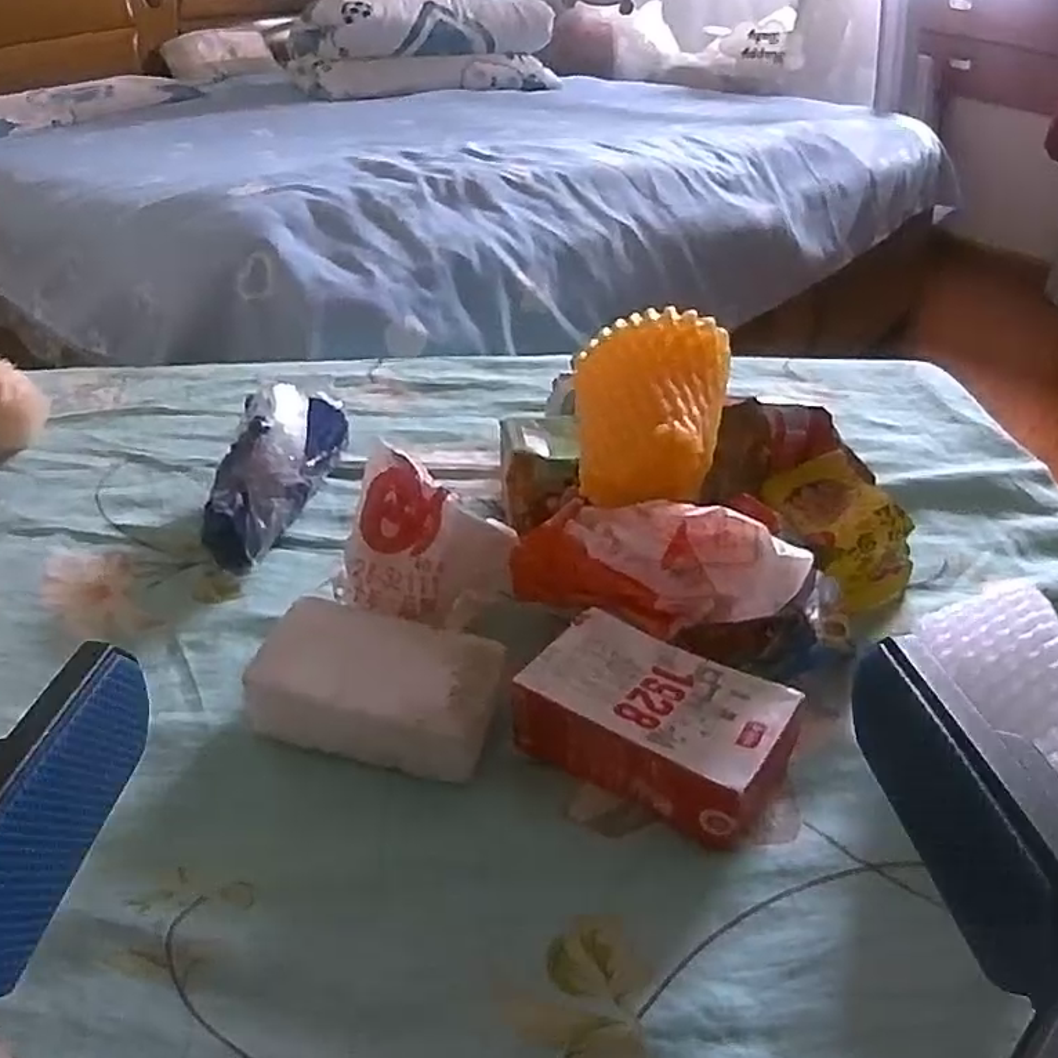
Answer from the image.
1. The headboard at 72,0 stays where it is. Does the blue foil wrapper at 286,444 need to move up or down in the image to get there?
up
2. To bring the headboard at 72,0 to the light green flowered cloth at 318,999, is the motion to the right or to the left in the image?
right
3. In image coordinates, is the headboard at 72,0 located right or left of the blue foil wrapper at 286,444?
left
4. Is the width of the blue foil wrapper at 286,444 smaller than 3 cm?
no
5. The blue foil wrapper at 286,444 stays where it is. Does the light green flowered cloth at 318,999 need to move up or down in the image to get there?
up
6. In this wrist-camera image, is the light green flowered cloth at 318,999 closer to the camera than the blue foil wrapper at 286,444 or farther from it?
closer
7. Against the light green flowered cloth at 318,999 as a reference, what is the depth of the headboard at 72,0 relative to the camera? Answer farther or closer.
farther
